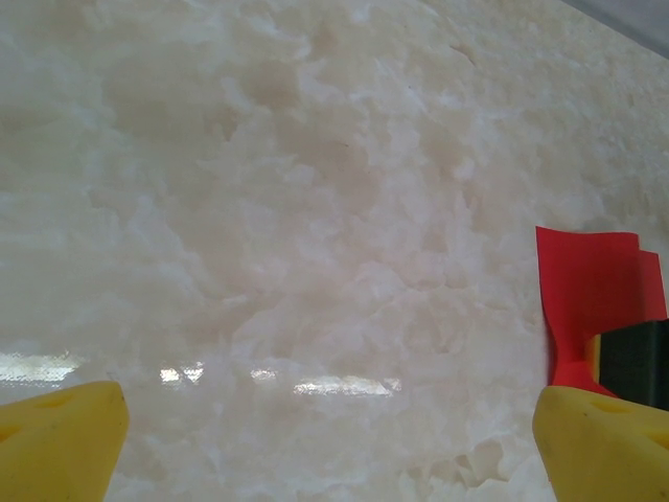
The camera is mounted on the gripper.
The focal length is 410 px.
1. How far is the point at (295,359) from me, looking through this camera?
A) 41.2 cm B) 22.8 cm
B) 22.8 cm
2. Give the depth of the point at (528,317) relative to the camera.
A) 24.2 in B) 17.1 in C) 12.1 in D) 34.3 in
C) 12.1 in
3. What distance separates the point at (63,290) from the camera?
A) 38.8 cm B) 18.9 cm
B) 18.9 cm
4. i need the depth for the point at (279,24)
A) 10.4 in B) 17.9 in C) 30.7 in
A) 10.4 in
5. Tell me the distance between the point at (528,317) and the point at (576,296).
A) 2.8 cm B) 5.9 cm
B) 5.9 cm
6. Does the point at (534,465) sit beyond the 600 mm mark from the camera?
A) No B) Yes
A) No
